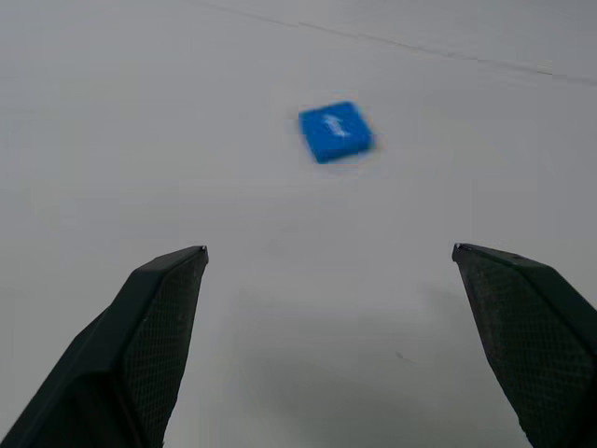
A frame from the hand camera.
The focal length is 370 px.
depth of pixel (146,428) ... 6 centimeters
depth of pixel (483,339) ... 9 centimeters
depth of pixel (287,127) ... 21 centimeters
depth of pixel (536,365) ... 7 centimeters
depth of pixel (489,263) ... 9 centimeters
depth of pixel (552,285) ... 7 centimeters
